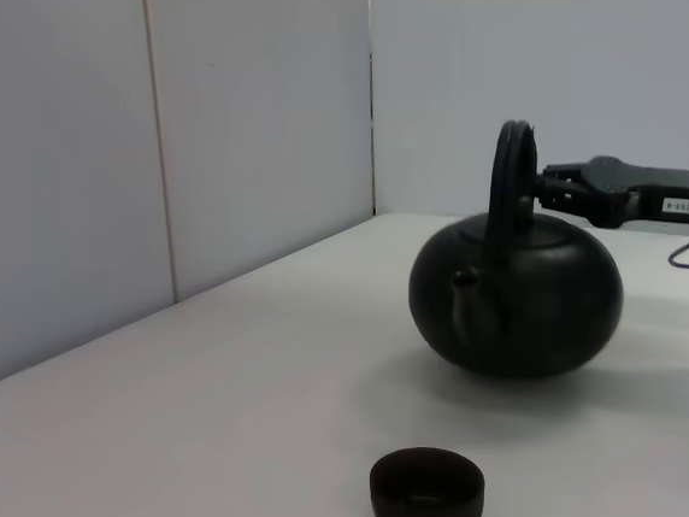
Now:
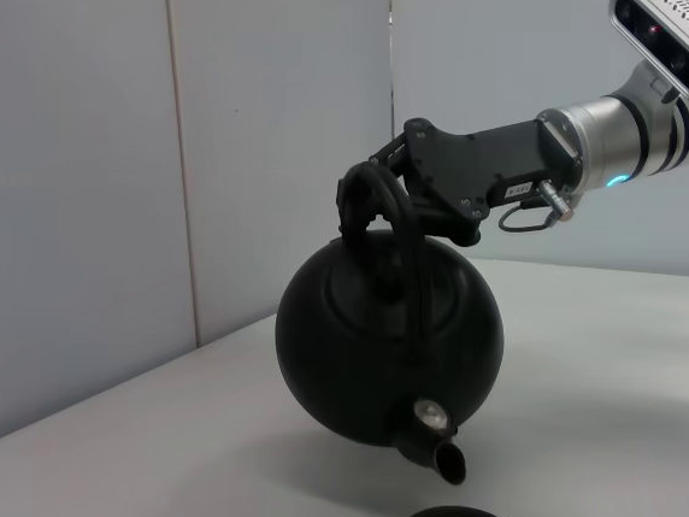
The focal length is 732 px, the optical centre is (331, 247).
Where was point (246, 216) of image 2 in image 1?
[222, 176]
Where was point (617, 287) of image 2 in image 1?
hidden
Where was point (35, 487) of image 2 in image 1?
[12, 439]
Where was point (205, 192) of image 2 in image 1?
[181, 150]
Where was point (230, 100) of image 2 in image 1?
[206, 58]
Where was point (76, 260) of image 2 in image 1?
[50, 217]
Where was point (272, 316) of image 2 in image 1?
[249, 276]
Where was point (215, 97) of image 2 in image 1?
[190, 54]
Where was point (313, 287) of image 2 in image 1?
moved
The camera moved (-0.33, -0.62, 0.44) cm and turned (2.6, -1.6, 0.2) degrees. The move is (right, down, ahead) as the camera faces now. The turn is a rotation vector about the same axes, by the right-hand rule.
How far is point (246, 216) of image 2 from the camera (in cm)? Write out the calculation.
Match in image 1: (222, 176)
Lens distortion: small
Corrected for the turn = (222, 176) rotated by (-2.6, 1.6, -0.2) degrees = (243, 210)
Disparity in y = 210 - 216 = -6 px, too small to triangulate
Depth: about 71.8 cm
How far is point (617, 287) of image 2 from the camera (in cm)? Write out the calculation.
Match in image 1: hidden, so can't triangulate
Depth: about 78.9 cm
